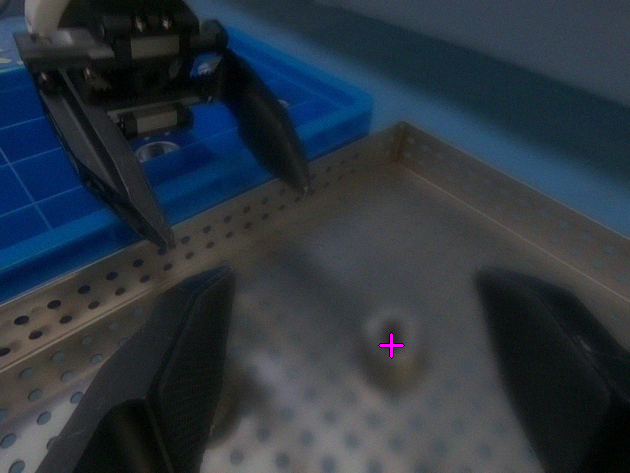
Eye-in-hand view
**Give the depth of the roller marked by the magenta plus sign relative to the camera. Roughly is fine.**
8 in

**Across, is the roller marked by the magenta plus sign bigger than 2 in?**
no

